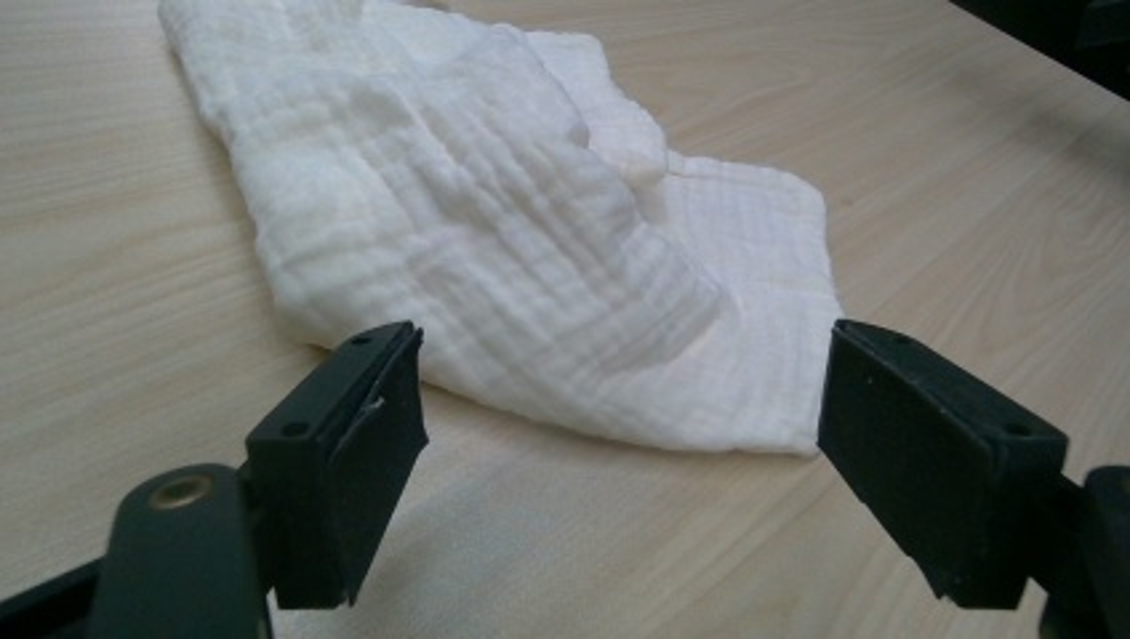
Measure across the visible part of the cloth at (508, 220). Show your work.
Actual size ~ 19.8 cm
Opposite edges: (236, 171), (831, 280)
Size in pixels = sqrt((831 - 236)**2 + (280 - 171)**2) = 605 px
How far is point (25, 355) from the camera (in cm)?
13.0
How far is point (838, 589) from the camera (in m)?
0.143
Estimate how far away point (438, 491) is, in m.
0.134
